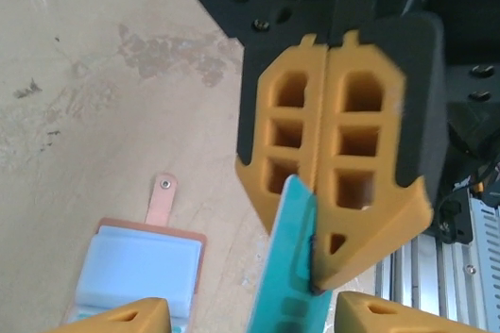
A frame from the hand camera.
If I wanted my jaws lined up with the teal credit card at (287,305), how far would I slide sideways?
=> 0.009 meters to the right.
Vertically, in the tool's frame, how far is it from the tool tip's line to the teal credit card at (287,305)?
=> 0.006 meters up.
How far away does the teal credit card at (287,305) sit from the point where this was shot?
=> 0.087 meters.
